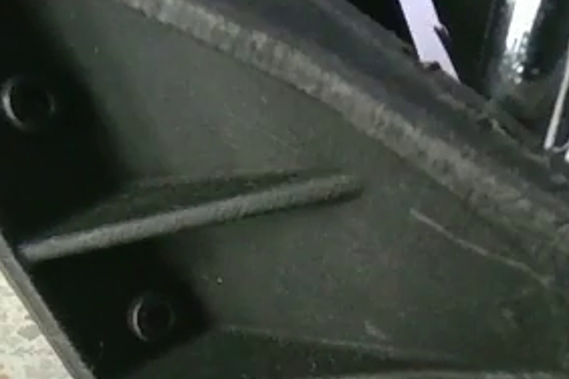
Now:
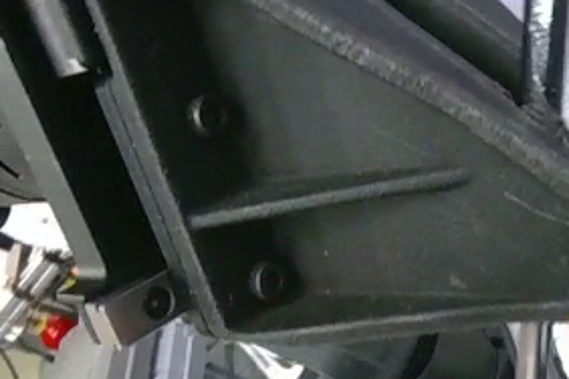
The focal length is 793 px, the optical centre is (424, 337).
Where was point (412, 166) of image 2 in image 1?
moved
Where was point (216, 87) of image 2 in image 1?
moved
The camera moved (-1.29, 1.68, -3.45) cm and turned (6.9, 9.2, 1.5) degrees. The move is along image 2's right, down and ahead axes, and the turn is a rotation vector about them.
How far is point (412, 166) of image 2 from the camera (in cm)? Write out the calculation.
In image 1: it moved, so can't triangulate
Depth by eye ≈ 11.8 cm
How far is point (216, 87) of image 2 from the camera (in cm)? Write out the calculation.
In image 1: it moved, so can't triangulate
Depth by eye ≈ 12.9 cm
